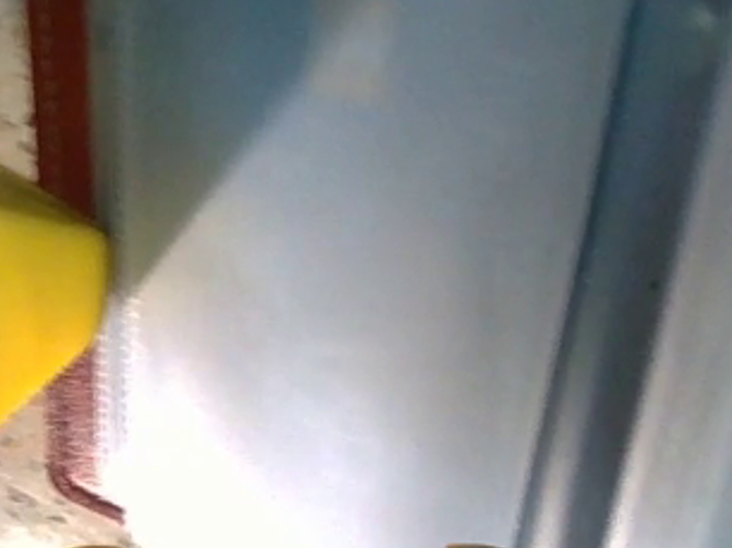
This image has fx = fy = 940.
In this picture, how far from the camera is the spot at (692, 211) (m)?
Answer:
0.10
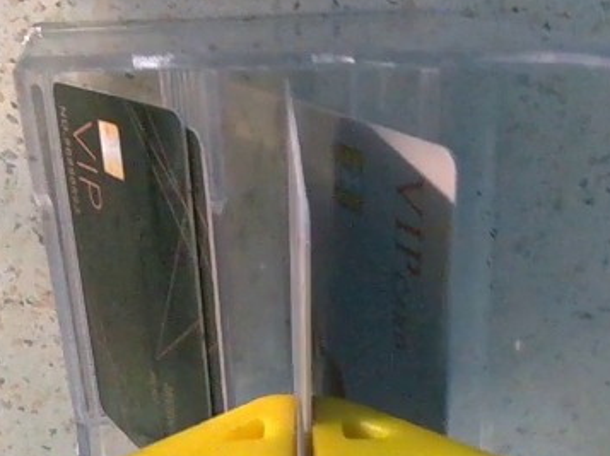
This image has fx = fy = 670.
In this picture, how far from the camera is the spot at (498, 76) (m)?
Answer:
0.15
